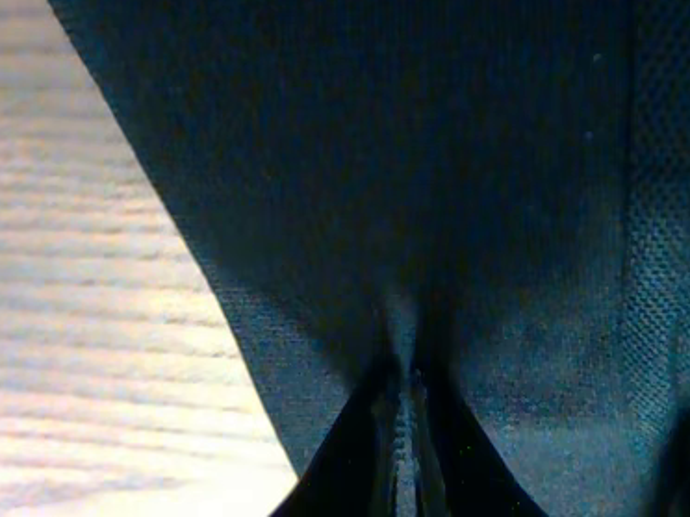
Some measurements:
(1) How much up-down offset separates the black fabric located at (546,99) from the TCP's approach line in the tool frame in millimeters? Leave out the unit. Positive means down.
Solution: -50
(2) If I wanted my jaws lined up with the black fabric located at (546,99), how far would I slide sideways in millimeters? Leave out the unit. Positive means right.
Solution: 17
